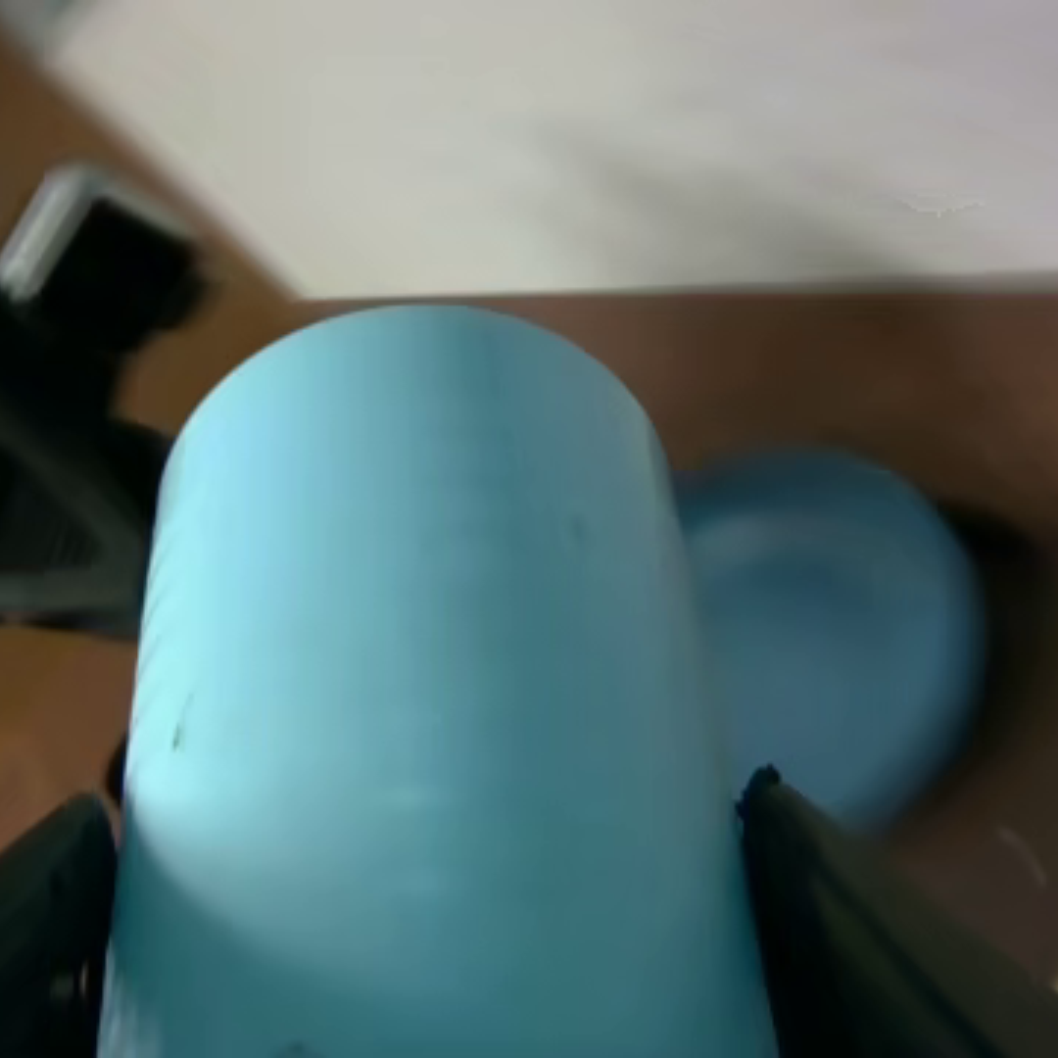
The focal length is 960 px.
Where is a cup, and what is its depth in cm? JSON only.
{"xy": [421, 645], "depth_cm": 8.2}
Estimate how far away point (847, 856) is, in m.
0.077
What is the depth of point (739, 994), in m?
0.079
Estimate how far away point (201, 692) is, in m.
0.087
